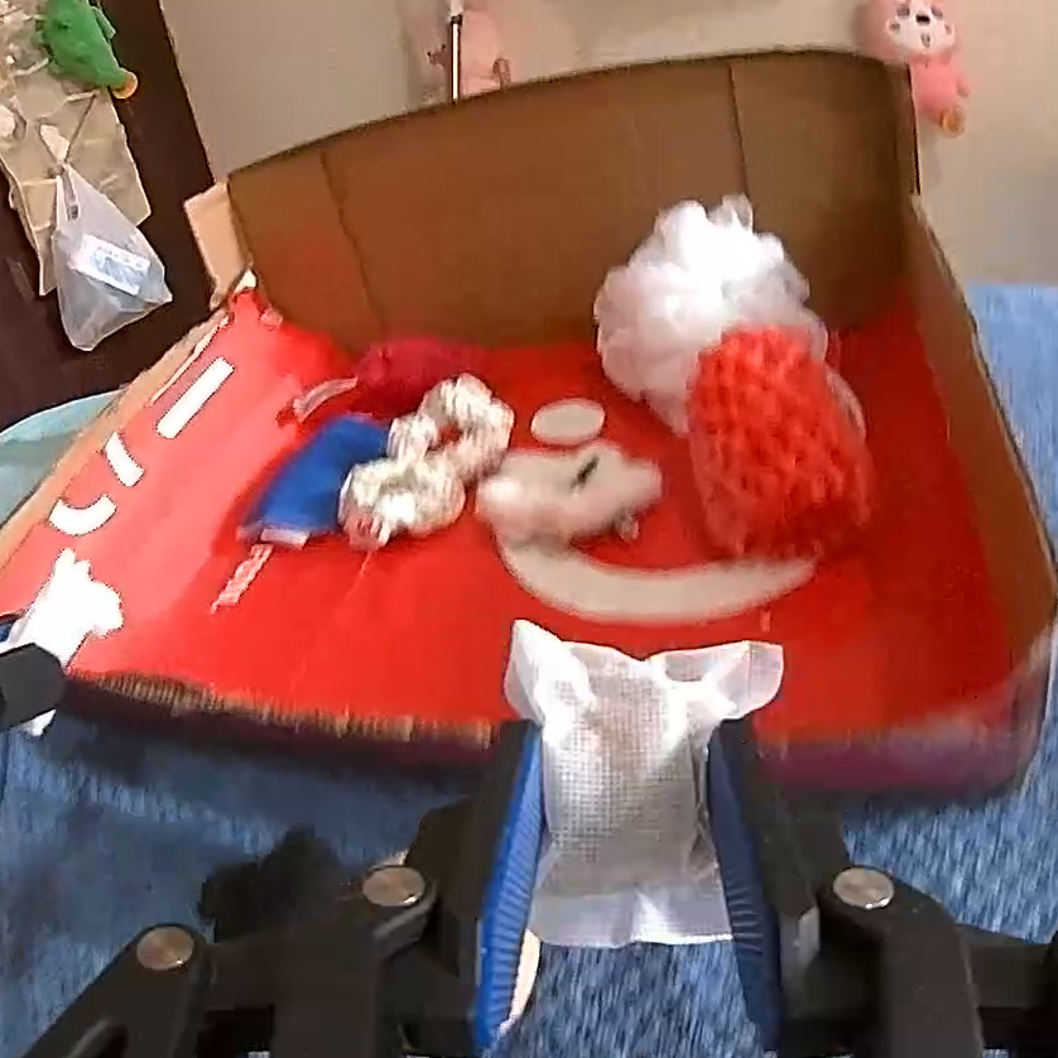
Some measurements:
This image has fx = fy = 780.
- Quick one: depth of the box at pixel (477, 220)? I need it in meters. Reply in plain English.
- The z-distance from the camera to the box at pixel (477, 220) is 0.354m.
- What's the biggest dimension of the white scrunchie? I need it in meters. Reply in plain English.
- The longest visible dimension of the white scrunchie is 0.081m.
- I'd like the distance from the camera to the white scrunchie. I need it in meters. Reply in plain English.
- Looking through the camera, the white scrunchie is about 0.280m away.
